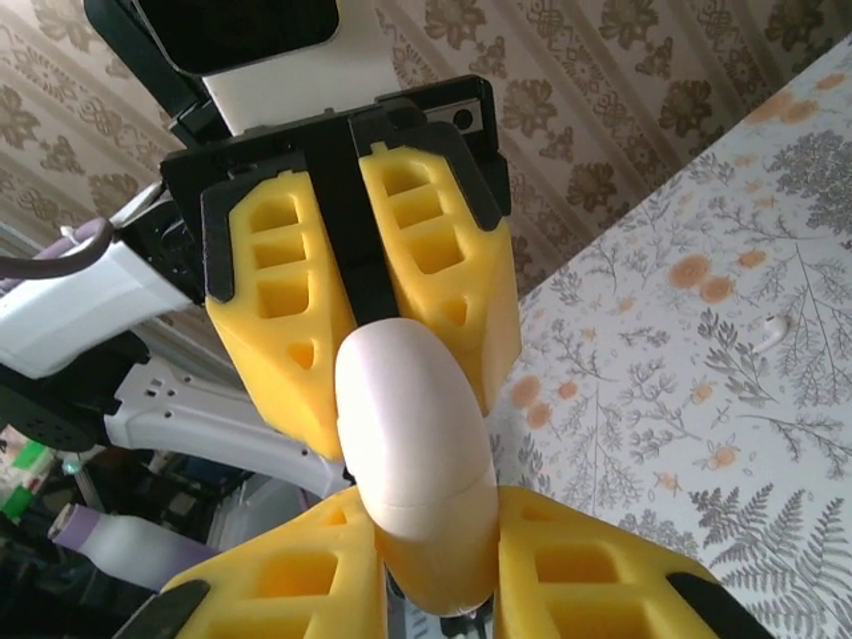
To reach the earbud at (776, 326), the hand has to go right.
Moving straight along its axis, the tool tip reaches the level of the earbud at (776, 326) after 28.3 cm.
